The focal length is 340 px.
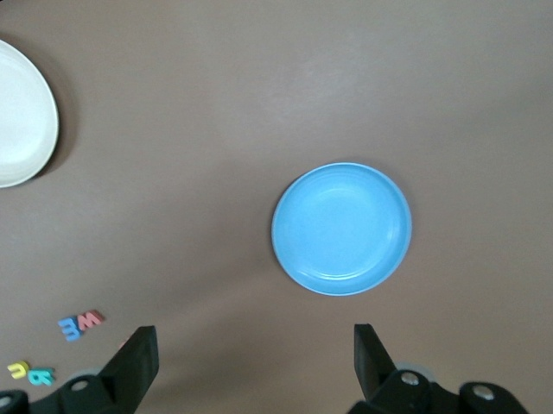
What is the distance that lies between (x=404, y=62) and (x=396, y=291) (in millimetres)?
338

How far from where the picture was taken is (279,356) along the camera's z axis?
1.792ft

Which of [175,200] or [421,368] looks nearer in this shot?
[175,200]

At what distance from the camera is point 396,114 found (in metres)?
0.469

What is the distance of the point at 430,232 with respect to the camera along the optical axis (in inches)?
19.87

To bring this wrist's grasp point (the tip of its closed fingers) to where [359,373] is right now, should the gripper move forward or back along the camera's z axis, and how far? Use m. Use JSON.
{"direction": "back", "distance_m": 0.021}

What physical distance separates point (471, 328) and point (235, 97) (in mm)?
516

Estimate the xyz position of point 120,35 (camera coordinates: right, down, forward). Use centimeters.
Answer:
(-21.2, -23.3, 44.6)

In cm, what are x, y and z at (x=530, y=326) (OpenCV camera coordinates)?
(40.9, 19.2, 53.8)

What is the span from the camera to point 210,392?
0.560 metres

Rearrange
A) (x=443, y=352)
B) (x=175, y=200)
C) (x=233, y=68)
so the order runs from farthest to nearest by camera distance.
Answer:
(x=443, y=352) > (x=175, y=200) > (x=233, y=68)

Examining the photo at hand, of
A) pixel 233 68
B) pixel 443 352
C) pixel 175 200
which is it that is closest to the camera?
pixel 233 68

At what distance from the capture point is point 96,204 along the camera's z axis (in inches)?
19.38

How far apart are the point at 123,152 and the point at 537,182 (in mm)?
608

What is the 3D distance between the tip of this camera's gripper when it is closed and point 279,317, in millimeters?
386

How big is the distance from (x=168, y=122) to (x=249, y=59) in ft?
0.466

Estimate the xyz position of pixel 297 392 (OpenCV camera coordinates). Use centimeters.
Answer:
(3.3, 31.2, 56.1)

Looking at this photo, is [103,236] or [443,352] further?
[443,352]

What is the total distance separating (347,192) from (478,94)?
0.227m

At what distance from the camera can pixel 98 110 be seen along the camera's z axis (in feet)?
1.526

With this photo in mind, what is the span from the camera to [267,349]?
0.543 m

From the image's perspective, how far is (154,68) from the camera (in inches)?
17.90

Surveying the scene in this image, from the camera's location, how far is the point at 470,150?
1.575 ft

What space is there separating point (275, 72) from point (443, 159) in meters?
0.272

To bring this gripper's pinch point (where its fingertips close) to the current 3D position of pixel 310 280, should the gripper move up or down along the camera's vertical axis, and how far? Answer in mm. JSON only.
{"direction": "down", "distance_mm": 49}

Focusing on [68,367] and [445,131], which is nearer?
[445,131]

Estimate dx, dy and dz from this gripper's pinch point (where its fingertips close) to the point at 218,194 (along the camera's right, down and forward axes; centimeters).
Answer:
(-7.7, -8.0, 32.7)
